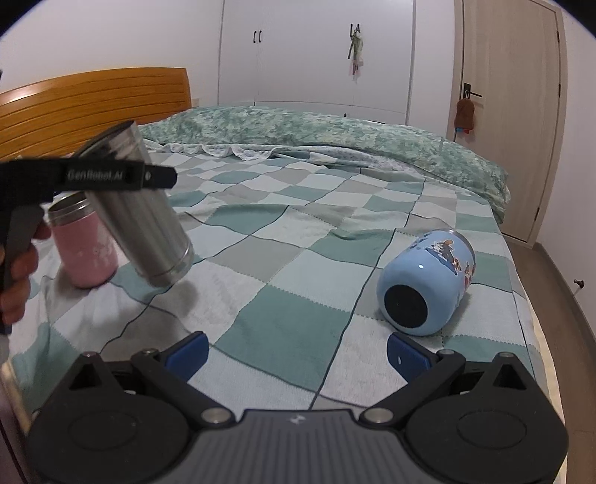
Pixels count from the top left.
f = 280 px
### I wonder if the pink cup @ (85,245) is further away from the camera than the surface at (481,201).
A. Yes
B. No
B

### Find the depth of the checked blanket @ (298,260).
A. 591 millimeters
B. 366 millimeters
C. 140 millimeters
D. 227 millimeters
B

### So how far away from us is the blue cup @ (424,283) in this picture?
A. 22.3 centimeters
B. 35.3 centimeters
A

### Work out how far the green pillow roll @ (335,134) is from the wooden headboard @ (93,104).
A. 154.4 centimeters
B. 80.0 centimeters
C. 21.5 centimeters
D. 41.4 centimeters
A

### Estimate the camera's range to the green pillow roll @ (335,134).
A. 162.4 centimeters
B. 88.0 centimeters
B

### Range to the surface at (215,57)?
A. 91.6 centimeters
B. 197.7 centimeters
B

